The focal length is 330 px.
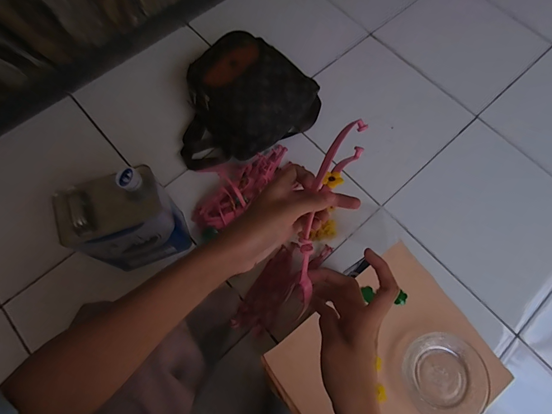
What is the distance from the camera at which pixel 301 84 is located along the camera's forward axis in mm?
714

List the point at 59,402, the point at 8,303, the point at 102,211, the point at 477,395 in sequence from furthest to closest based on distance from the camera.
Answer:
the point at 8,303
the point at 102,211
the point at 477,395
the point at 59,402

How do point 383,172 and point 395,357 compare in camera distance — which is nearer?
point 395,357

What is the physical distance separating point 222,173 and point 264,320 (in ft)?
1.130

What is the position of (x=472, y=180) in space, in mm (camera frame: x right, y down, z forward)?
(498, -66, 842)

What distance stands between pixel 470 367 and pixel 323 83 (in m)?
0.732

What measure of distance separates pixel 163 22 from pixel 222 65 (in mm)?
315

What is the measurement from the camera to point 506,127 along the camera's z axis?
2.832ft

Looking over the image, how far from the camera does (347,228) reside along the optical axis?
77.5 cm

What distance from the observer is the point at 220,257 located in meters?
0.273

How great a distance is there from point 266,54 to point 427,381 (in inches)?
27.29

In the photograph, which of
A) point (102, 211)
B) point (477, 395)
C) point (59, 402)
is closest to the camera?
point (59, 402)

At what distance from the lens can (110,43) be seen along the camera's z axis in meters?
0.861

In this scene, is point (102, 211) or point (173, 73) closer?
point (102, 211)

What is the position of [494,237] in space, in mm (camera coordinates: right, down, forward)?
(530, 73, 807)

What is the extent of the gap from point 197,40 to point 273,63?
1.156 feet

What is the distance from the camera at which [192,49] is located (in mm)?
973

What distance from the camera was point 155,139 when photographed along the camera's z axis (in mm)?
1064

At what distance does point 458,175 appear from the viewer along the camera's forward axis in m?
0.855

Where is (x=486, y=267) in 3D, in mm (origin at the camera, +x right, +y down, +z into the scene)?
(509, 147, 807)

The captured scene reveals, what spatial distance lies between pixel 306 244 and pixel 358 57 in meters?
0.784

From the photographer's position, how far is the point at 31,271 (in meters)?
0.730

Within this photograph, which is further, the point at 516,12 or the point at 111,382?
the point at 516,12
